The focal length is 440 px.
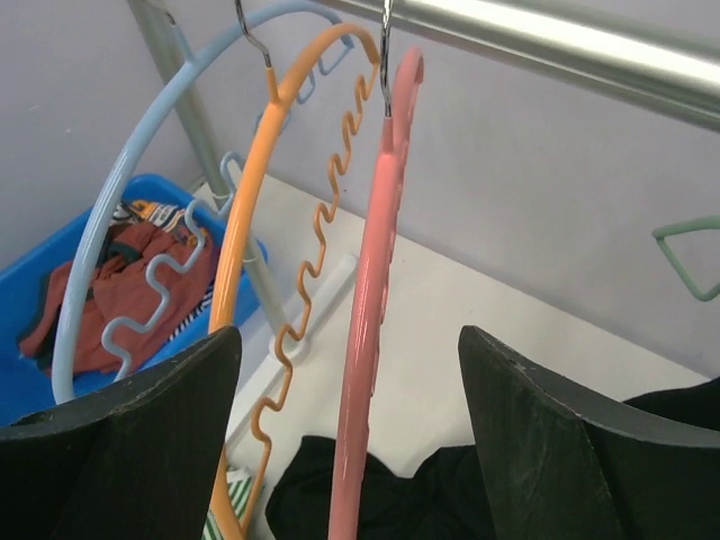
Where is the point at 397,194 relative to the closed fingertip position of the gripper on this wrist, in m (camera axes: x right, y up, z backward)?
(0.020, 0.055, -0.047)

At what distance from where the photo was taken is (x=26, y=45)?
0.589 metres

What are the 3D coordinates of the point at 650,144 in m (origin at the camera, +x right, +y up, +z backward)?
(0.294, 0.131, -0.441)

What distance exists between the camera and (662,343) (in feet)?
2.070

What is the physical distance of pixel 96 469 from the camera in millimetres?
66

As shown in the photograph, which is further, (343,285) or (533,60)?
(343,285)

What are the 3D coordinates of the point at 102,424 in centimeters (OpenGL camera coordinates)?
(-4.1, -2.4, -6.9)

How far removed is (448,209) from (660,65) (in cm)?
56.4

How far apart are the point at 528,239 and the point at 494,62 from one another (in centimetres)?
25.9

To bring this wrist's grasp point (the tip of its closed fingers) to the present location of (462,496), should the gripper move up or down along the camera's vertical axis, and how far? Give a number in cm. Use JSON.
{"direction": "down", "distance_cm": 21.6}

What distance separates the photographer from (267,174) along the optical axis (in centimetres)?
88.7

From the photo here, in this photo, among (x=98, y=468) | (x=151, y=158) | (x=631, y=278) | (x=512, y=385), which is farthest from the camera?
(x=151, y=158)

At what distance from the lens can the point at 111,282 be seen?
665 millimetres

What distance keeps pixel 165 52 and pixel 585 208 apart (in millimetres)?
485

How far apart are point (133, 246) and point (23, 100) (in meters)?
0.247

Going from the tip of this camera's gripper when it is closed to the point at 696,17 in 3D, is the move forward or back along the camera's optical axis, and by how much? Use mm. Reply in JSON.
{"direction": "forward", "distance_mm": 192}

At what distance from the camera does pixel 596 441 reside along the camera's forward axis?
0.065 meters

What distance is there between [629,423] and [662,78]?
10.0 cm

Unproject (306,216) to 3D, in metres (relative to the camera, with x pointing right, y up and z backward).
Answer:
(-0.099, 0.106, -0.819)

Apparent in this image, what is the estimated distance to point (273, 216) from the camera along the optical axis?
82.3 centimetres

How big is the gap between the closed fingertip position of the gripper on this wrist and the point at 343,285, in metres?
0.566

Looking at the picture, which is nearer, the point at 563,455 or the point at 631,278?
the point at 563,455

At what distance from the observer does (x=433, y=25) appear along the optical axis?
158 millimetres

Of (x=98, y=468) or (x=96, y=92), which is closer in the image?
(x=98, y=468)

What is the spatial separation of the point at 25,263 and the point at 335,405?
1.620 feet

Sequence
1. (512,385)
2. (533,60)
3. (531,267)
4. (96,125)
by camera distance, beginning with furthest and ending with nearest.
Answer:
(96,125)
(531,267)
(533,60)
(512,385)

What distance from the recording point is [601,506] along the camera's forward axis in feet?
0.212
